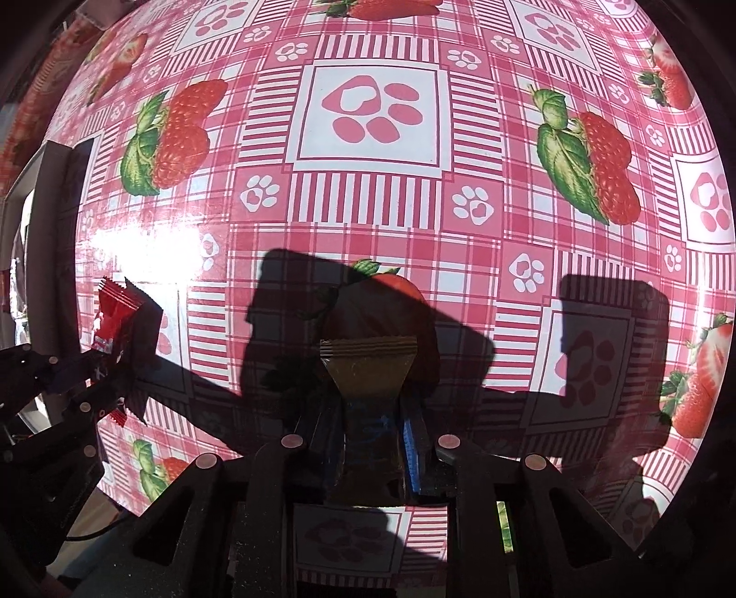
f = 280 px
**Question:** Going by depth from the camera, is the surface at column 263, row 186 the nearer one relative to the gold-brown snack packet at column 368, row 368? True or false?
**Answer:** False

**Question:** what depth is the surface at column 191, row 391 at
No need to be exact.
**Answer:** 19 centimetres

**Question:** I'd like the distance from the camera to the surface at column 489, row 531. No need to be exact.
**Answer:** 4 centimetres

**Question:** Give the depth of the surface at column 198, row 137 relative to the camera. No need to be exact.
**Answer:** 17 centimetres

